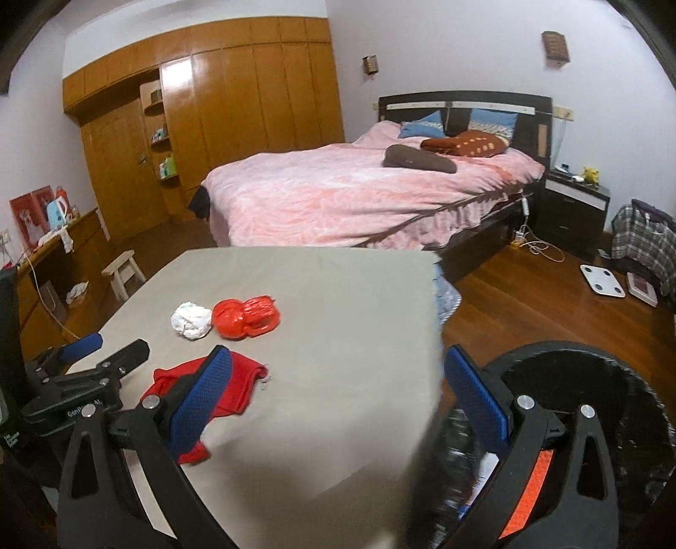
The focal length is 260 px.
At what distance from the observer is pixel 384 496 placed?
0.14 m

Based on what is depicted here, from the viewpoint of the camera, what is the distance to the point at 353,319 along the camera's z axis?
318 mm

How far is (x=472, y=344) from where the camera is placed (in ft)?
2.75

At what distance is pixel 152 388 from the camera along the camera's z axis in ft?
0.70

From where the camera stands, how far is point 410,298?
0.34m

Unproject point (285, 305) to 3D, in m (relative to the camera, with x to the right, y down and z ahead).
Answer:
(-0.074, 0.040, 0.354)

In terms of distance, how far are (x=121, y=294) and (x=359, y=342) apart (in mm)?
1938

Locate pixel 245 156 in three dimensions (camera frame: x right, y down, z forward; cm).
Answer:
(-113.4, -147.2, 276.9)

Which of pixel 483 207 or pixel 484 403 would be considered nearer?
pixel 484 403

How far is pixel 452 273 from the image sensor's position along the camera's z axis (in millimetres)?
1060

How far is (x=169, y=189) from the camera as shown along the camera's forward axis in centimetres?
258.5

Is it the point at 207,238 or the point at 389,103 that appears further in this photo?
the point at 389,103

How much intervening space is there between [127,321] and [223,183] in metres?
0.88

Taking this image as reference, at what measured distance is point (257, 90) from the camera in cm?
243.9

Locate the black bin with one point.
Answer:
(600,380)

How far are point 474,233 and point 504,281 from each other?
1.015 feet

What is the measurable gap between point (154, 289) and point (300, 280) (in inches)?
12.99

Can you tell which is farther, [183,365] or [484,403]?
[183,365]
